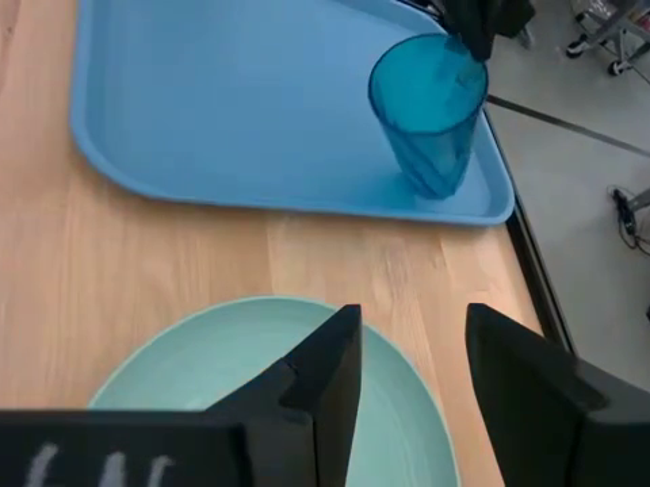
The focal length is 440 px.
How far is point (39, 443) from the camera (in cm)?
3.6
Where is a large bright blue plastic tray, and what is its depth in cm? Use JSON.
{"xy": [222, 117], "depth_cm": 38.3}
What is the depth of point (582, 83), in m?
3.101
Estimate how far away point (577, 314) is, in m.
1.923
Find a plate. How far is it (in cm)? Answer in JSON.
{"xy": [213, 351], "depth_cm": 28.3}
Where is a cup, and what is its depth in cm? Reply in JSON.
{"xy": [429, 80], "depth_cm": 37.0}
